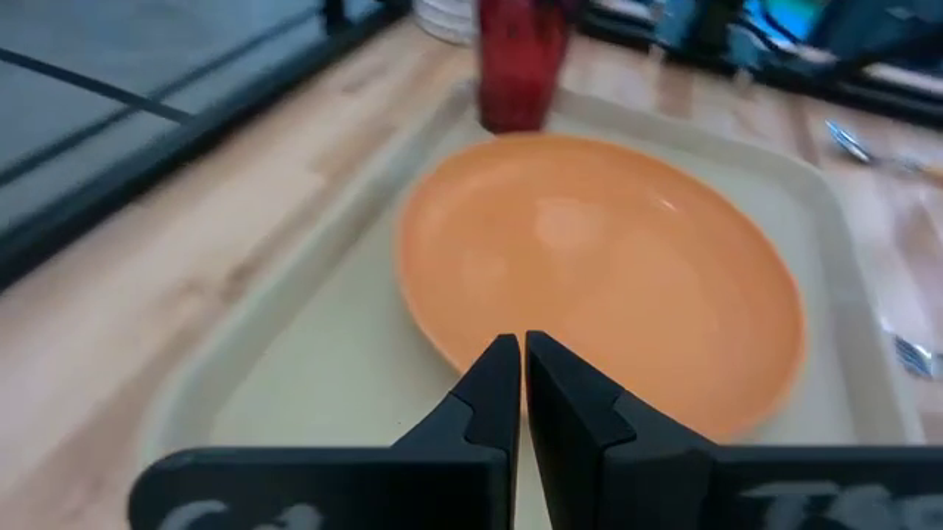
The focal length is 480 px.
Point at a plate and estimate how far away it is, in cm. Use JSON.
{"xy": [568, 240], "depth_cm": 32.4}
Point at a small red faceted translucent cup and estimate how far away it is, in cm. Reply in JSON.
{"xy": [525, 24], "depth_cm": 35.4}
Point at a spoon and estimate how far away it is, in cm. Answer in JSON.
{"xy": [849, 145], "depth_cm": 50.1}
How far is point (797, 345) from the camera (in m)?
0.249
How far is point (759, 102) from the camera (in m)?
0.554
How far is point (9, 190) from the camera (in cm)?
153.1
